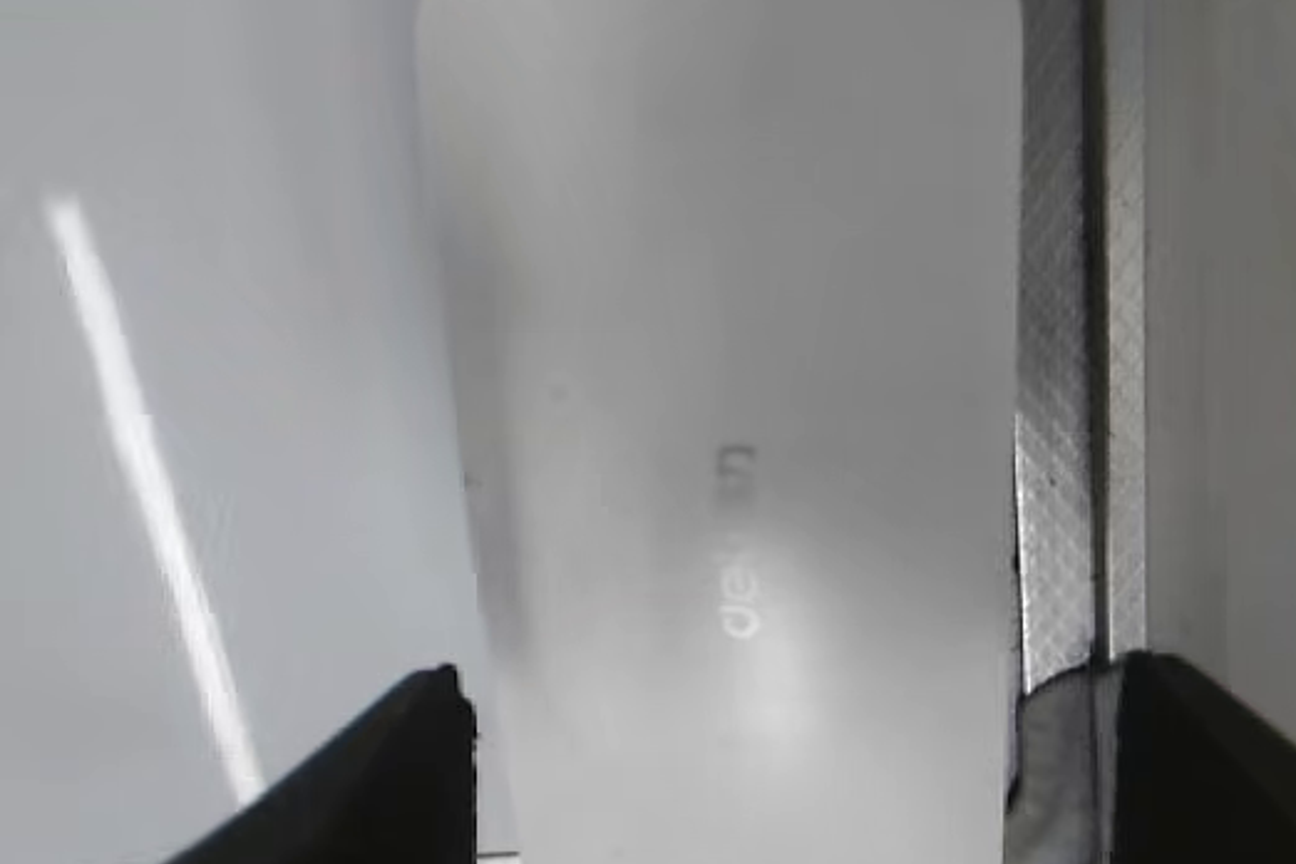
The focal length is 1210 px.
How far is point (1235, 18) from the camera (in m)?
0.160
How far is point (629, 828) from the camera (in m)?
0.154
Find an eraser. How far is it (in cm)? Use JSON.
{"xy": [721, 435], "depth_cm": 13.5}
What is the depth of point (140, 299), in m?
0.171
